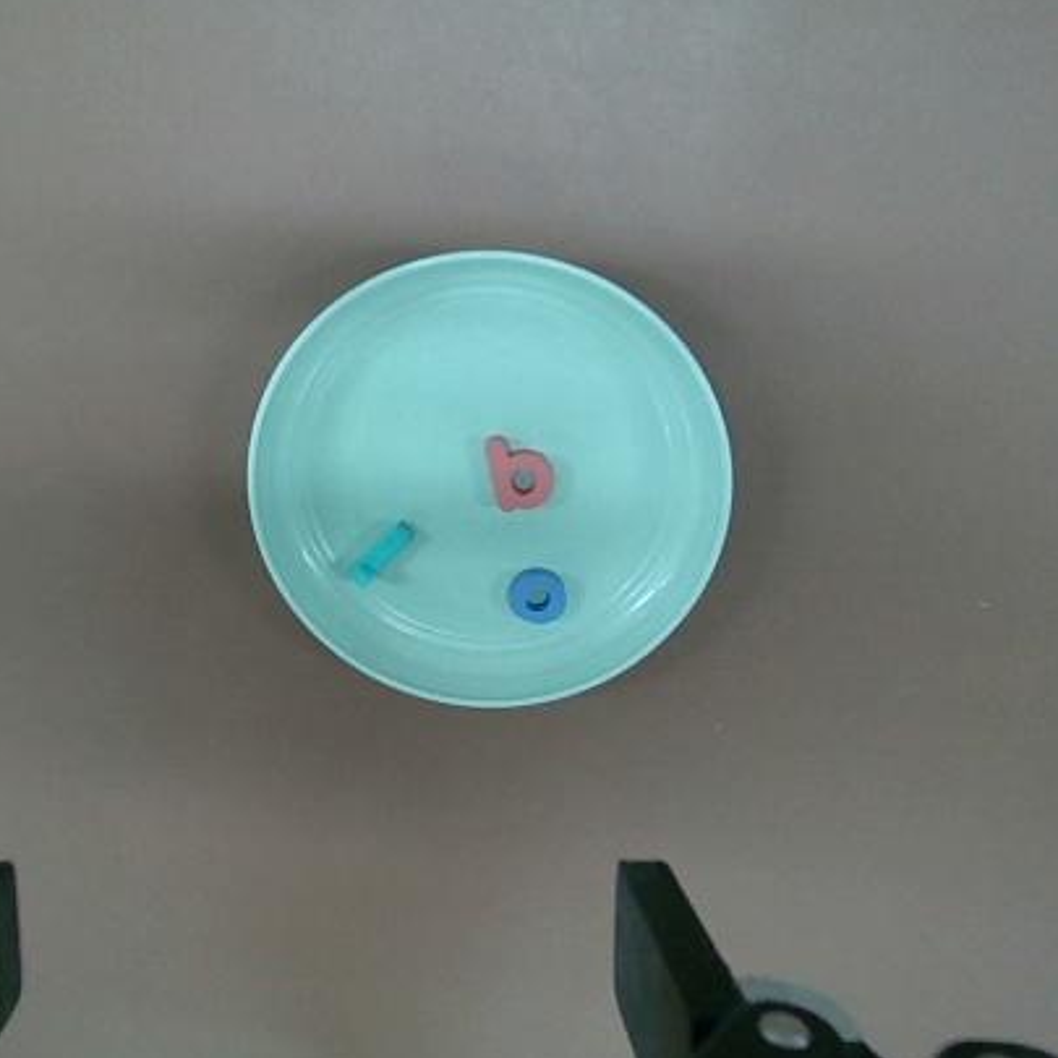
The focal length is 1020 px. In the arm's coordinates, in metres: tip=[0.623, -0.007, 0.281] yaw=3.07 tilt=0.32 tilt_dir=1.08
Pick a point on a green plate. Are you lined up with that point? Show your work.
Green plate: pixel (461, 351)
Going straight down, the gripper lands at: (448, 397)
Gap right in the image ≈ 0.005 m
Gap up in the image ≈ 0.019 m
Image right, in the arm's axes = (cos(yaw), sin(yaw)) = (cos(3.07), sin(3.07)) = (-0.997, 0.072)
Image up, in the arm's axes = (-sin(yaw), cos(yaw)) = (-0.072, -0.997)
Move = gap right · image right + gap up · image up = 0.005 · (-0.997, 0.072) + 0.019 · (-0.072, -0.997) = (-0.006, -0.019) m
Target = tip + move = (0.623, -0.007) + (-0.006, -0.019) = (0.617, -0.026) m
Length of the move = √((-0.006)² + (-0.019)²) = 0.01992 m
Lined up (within 0.02 m)? 0.01992 < 0.02, so yes
